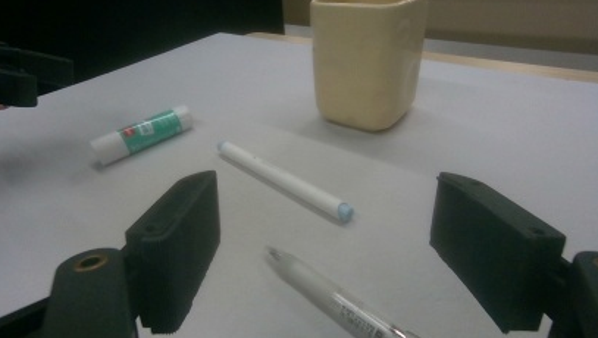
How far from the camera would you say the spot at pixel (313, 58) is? 29.2 cm.
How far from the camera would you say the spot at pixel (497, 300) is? 7.4 cm.
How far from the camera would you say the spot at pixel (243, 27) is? 129.4 cm.
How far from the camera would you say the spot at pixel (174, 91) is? 43.2 cm.
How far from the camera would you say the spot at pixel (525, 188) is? 23.0 cm.
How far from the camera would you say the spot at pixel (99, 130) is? 35.8 cm.
